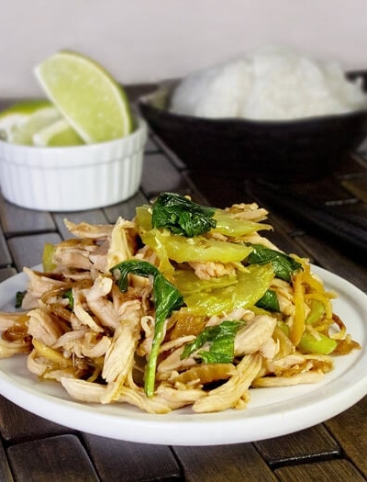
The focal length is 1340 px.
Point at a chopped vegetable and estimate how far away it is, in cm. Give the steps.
Location: (161, 307)
Edge pixels: (145, 261), (152, 394)
Size in the image = sqrt((152 - 145)^2 + (394 - 261)^2) = 133 px
True size: about 6.5 cm
Depth = focal length * true size / size in the image = 1340 * 6.5 / 133 = 65.5 cm
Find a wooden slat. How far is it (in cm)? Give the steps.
Location: (299, 447)
Edge pixels: (260, 452), (337, 442)
Size in the image = sqrt((337 - 260)^2 + (452 - 442)^2) = 78 px
True size: about 3.8 cm
Depth = focal length * true size / size in the image = 1340 * 3.8 / 78 = 65.3 cm
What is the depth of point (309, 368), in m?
0.660
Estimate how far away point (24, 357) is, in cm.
68.5
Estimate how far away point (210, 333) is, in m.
0.653
